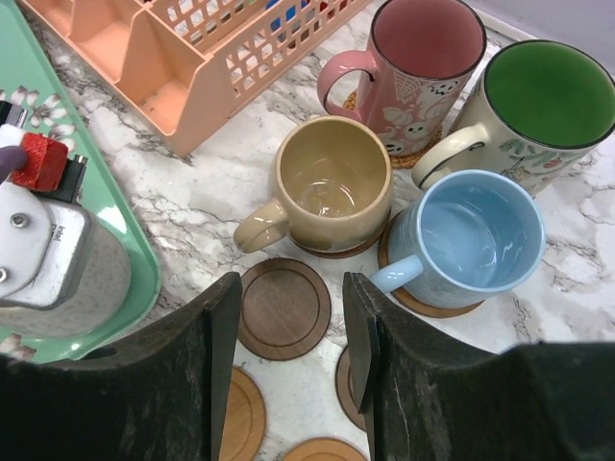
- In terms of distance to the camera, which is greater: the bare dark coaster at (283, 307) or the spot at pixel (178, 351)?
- The more distant is the bare dark coaster at (283, 307).
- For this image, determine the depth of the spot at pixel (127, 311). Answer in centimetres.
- It's roughly 33.1 centimetres from the lens.
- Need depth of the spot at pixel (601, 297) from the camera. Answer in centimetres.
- The spot at pixel (601, 297) sits about 35.0 centimetres away.
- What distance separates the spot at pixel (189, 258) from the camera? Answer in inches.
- The camera is 13.8 inches from the spot at pixel (189, 258).
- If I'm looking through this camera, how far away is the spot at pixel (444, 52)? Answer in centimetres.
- Around 30.2 centimetres.
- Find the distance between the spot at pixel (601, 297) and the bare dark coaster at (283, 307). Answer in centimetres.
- It comes to 29.6 centimetres.
